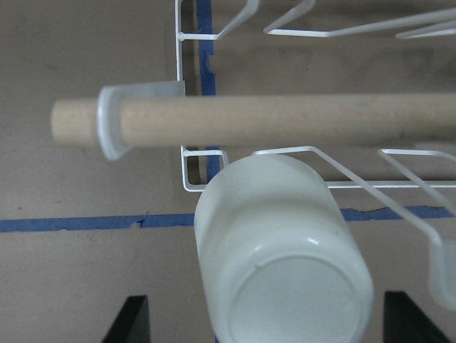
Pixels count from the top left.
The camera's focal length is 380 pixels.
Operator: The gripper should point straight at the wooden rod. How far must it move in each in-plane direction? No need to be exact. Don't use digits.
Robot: right by two centimetres; up by eight centimetres
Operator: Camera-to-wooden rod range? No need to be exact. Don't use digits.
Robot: ten centimetres
